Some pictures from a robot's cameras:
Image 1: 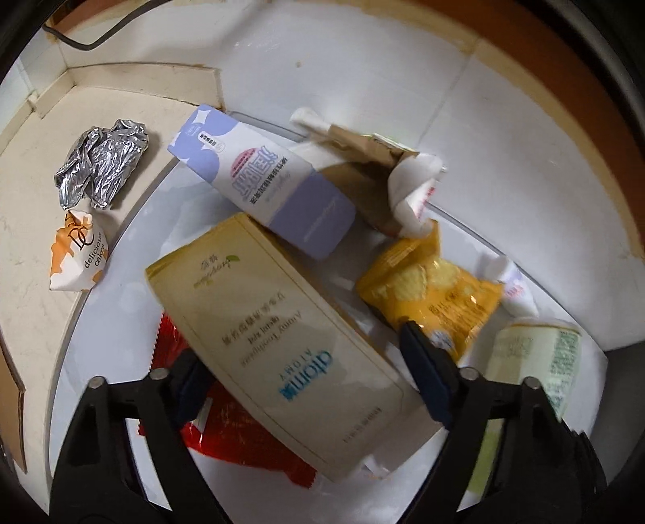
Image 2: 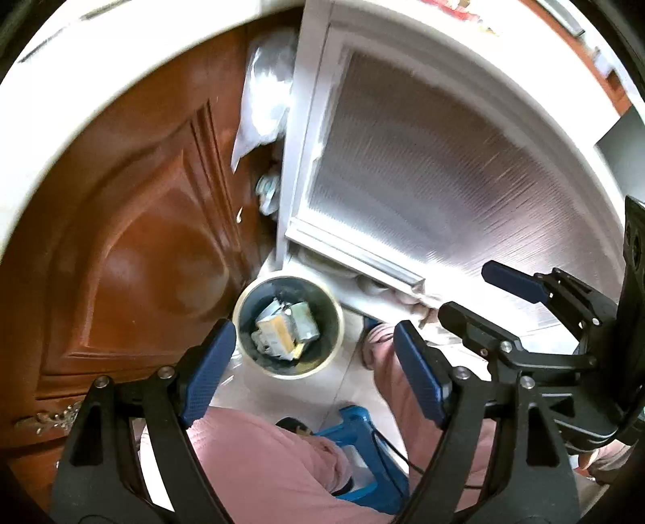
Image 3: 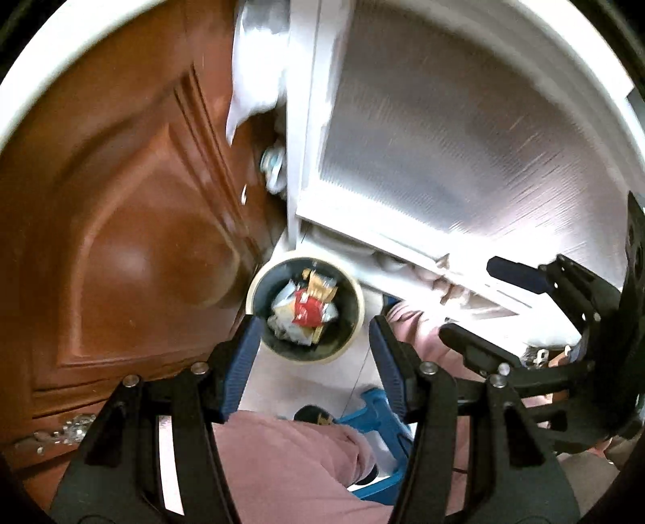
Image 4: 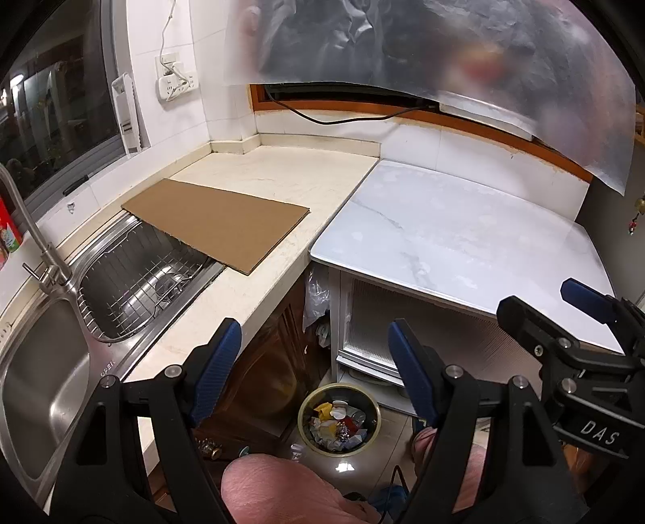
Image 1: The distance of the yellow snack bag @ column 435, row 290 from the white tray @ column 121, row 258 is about 18.5 centimeters.
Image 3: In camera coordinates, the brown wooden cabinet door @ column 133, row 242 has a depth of 14.5 centimeters.
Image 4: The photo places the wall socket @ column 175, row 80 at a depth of 53.1 centimeters.
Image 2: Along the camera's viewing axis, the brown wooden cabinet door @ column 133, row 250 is 15.5 centimeters out.
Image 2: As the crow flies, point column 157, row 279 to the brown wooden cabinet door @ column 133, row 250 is 6.7 centimeters.
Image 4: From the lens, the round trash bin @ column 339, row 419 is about 69.6 centimeters away.
